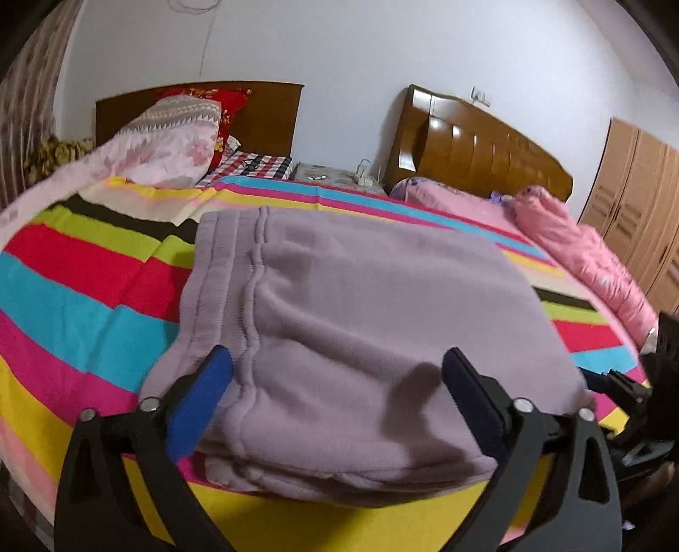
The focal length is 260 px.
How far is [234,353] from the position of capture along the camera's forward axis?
108 millimetres

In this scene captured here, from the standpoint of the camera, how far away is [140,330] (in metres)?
0.143

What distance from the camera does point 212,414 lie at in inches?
3.34

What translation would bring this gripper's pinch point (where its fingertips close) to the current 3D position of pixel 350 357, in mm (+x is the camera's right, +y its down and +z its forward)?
(6, -1, -21)

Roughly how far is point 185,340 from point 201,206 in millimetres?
261

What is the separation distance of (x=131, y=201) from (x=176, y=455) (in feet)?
1.271

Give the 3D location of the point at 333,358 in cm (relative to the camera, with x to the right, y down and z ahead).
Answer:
(-0.2, 3.4, 10.9)

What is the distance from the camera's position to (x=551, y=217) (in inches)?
36.57

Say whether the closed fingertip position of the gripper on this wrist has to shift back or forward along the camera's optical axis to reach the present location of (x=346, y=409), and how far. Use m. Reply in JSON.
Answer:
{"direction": "back", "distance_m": 0.035}

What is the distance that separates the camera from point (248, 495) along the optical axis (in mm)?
87

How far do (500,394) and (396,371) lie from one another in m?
0.049

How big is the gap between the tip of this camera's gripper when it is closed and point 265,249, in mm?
71

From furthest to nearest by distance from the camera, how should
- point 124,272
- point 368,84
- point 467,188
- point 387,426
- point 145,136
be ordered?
point 467,188, point 368,84, point 145,136, point 124,272, point 387,426

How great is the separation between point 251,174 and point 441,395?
1170 millimetres

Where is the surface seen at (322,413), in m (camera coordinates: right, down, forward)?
(-0.006, 0.052, 0.092)

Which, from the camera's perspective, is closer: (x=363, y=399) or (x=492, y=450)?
(x=492, y=450)

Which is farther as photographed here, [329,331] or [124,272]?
[124,272]

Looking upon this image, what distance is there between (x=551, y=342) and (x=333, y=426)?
0.209 metres

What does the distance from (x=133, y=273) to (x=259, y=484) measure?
202 mm

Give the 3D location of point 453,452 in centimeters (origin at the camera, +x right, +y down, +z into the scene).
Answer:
(5.1, 7.7, 8.9)

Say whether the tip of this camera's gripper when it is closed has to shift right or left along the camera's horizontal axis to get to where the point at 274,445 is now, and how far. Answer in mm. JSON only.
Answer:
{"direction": "left", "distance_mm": 23}

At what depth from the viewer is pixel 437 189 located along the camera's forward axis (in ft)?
3.953

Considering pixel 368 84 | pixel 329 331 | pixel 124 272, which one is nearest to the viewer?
pixel 329 331

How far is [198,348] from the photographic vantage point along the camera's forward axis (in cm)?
11.0

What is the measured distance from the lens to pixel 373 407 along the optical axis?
98 mm

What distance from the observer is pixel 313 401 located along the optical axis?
9.5cm
